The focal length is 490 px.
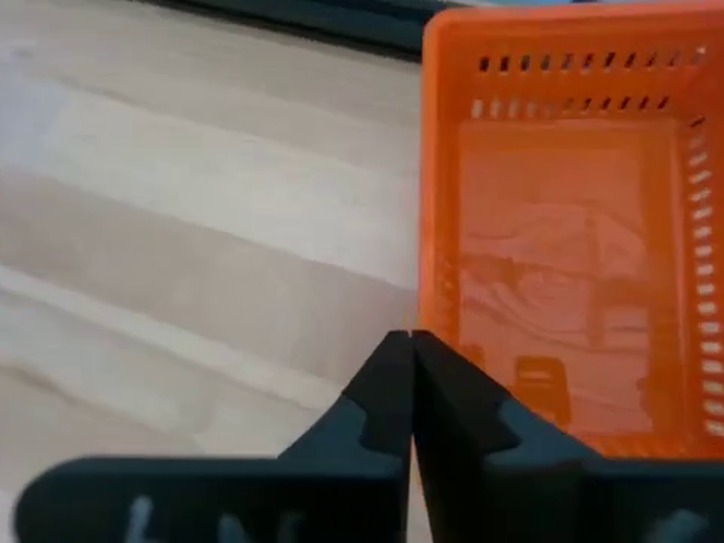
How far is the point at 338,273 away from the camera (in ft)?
0.715

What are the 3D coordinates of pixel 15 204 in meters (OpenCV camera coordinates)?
(-0.173, -0.033, 0.243)

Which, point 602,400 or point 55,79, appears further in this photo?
point 55,79

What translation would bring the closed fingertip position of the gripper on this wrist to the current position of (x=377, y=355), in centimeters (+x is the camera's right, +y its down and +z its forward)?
(-0.8, -0.4, -2.0)

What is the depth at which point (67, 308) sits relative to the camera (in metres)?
0.232

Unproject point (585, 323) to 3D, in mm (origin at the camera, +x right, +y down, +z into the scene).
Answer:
(89, 21, 194)

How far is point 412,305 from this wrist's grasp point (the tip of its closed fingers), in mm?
104

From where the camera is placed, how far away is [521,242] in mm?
202

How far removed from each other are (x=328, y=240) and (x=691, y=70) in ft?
0.501

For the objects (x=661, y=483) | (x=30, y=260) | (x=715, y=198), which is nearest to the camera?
(x=661, y=483)

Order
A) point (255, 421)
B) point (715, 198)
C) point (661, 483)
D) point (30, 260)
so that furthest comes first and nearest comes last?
point (30, 260) → point (255, 421) → point (715, 198) → point (661, 483)

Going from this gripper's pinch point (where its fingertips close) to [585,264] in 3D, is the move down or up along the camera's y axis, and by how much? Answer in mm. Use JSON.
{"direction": "up", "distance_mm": 21}

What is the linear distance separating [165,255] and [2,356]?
94mm

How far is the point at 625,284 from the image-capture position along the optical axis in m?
0.195

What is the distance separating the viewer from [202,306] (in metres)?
0.223

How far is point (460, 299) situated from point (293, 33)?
149 mm

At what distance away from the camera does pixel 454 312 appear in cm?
19.8

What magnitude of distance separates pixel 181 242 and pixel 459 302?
0.130m

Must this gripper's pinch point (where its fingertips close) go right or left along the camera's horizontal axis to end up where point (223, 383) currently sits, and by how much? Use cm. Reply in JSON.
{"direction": "left", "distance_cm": 7.2}

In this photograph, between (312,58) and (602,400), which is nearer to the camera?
(602,400)

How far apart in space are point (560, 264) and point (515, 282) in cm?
2.0

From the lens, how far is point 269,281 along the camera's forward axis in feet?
0.726

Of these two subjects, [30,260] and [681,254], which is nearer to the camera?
[681,254]

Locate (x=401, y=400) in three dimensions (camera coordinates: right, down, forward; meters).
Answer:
(0.006, 0.019, 0.071)

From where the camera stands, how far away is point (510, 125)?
0.687ft

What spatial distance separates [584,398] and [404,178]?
117 mm

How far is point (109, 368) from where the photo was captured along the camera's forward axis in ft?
0.739
